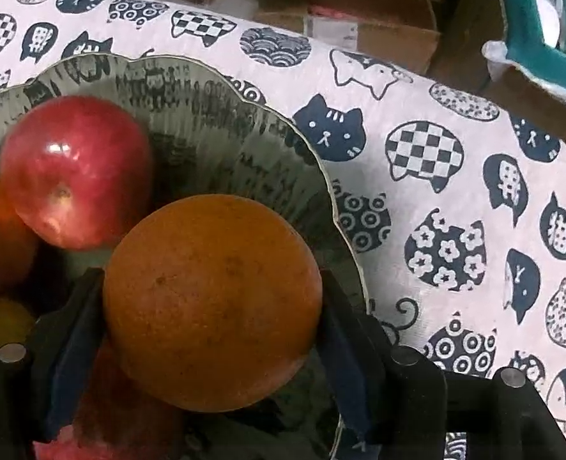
From the camera's point of view, which is nearer: pixel column 44, row 154 or pixel column 425, row 131?
Pixel column 44, row 154, it seems.

How far does pixel column 435, row 310 lie from the point of view of this shot?
It's roughly 0.164 m from the lens.

I need to know: is pixel column 413, row 142 over 0.1 m from the camera? (yes/no)
yes

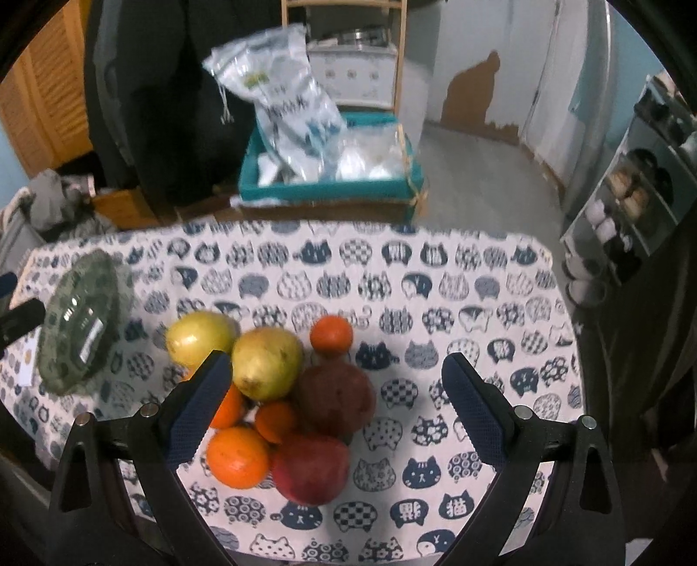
From the camera's point of view, which is nearer: pixel column 273, row 428 or pixel column 160, row 197?
Pixel column 273, row 428, it seems.

How far does pixel column 514, row 92 lie from the point of view of this shot?
It's roughly 1.014 m from the lens.

I need to know: is pixel column 312, row 468 over 0.3 m from the camera? (yes/no)
no

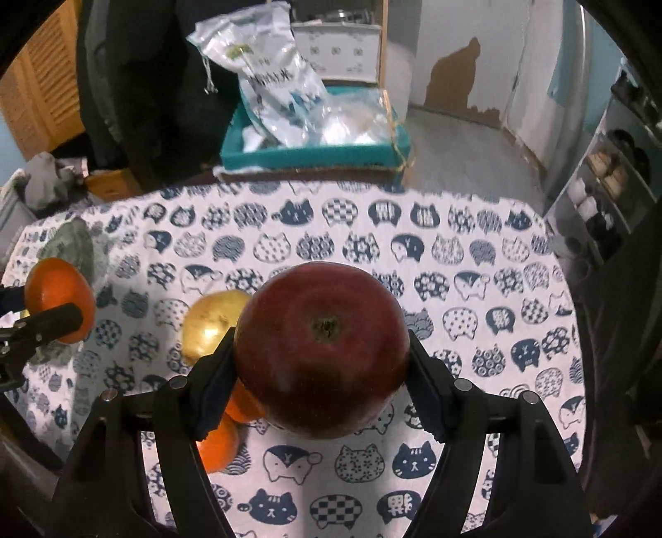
From the camera's point of view, which is nearer: pixel column 375, row 107 or pixel column 442, row 422?
Pixel column 442, row 422, it seems.

How far does pixel column 480, row 100 lie from the point of view of this shot?
It's roughly 1.097 m from the lens.

I need to know: is pixel column 298, row 247 over 0.2 m from the camera? (yes/no)
yes

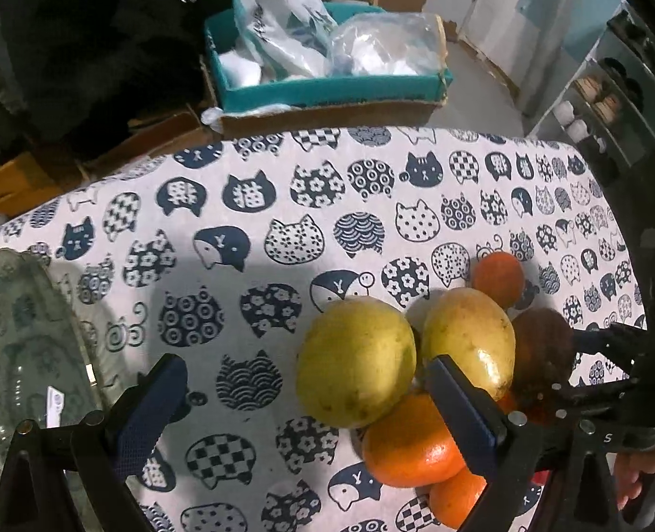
From the camera's point of view, which is nearer: pixel column 234, row 175 or pixel column 177, row 317?
Pixel column 177, row 317, it seems.

How far does pixel column 477, row 454 lie from the point of view of this shot?
It's roughly 0.066 m from the lens.

I need to know: is pixel column 343, row 420 over 0.05 m from the camera? (yes/no)
yes

